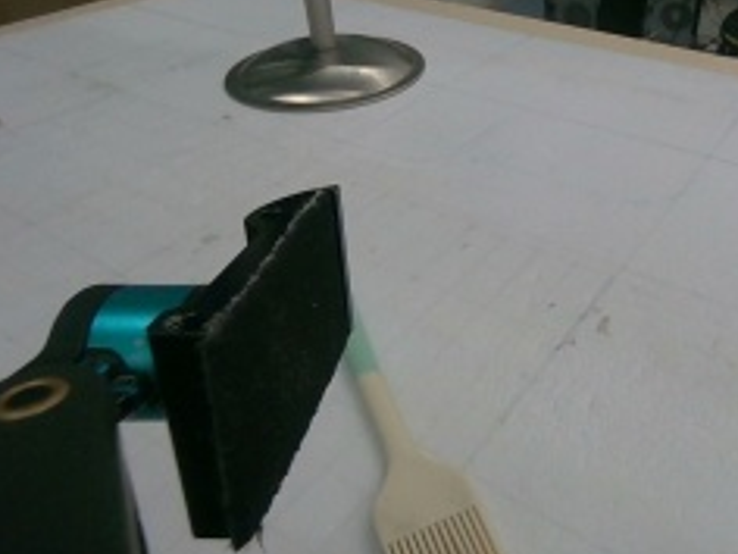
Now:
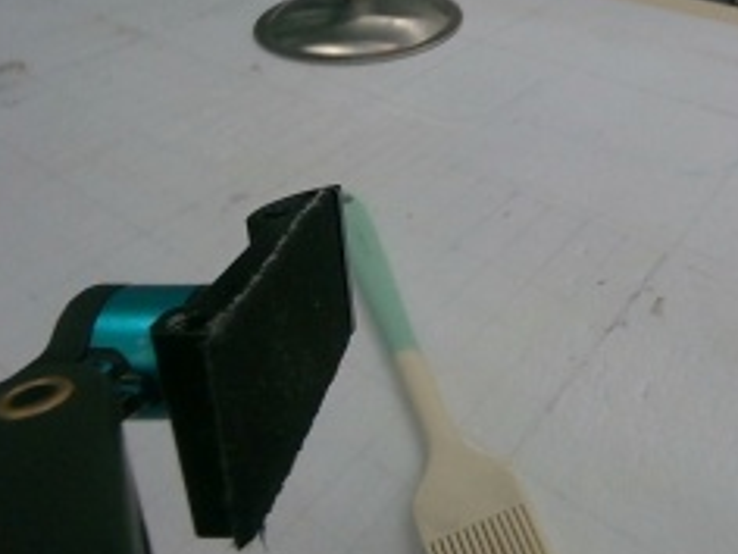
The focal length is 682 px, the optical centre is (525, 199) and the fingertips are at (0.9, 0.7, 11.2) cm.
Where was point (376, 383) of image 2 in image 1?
[341, 404]
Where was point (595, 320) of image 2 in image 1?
[546, 340]
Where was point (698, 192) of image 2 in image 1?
[644, 220]
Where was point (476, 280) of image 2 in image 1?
[435, 307]
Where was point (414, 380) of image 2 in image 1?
[375, 400]
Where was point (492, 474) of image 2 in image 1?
[447, 480]
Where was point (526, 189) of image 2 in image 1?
[483, 222]
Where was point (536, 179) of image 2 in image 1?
[493, 213]
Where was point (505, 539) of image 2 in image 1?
[458, 539]
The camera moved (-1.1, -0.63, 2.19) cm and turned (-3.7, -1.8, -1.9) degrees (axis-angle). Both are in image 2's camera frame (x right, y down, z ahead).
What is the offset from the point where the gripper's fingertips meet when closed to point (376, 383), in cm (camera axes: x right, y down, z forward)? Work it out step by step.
In image 1: (341, 404)
Lens distortion: small
With the camera's turn undone = (341, 404) rotated by (3.7, 1.8, 1.9) degrees = (361, 350)
Disparity in y = 350 - 383 = -33 px
Pixels from centre = 350 - 199 = 151 px
Depth = (focal length · move down - pixels from centre · move ahead) / disparity = (682 · (-0.63) - 151 · 2.19) / (-33) = (-429.66 - 330.69) / (-33) = -760.35 / (-33) = 23.0 cm
Right of the camera = (x - centre x) · depth / focal length = (376 - 525) · 23.0 / 682 = -5.0 cm
Down from the camera = (y - centre y) · depth / focal length = (383 - 199) · 23.0 / 682 = 6.2 cm
From the fingertips = (right, down, depth) - fingertips = (-5.0, 6.2, 23.0) - (0.9, 0.7, 11.2) = (-5.9, 5.5, 11.8) cm
If I closed now, would that point be between the fingertips? no
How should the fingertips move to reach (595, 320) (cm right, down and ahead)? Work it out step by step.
In image 1: (546, 340)
Lens distortion: small
With the camera's turn undone = (546, 340) rotated by (3.7, 1.8, 1.9) degrees = (563, 296)
Disparity in x = 563 - 595 = -32 px
Pixels from centre = 563 - 525 = 38 px
Depth = (focal length · move right - pixels from centre · move ahead) / disparity = (682 · (-1.1) - 38 · 2.19) / (-32) = (-750.2 - 83.22) / (-32) = -833.42 / (-32) = 26.0 cm
Right of the camera = (x - centre x) · depth / focal length = (595 - 525) · 26.0 / 682 = 2.7 cm
Down from the camera = (y - centre y) · depth / focal length = (320 - 199) · 26.0 / 682 = 4.6 cm
From the fingertips = (right, down, depth) - fingertips = (2.7, 4.6, 26.0) - (0.9, 0.7, 11.2) = (1.8, 3.9, 14.8) cm
If I closed now, would that point be between the fingertips? no
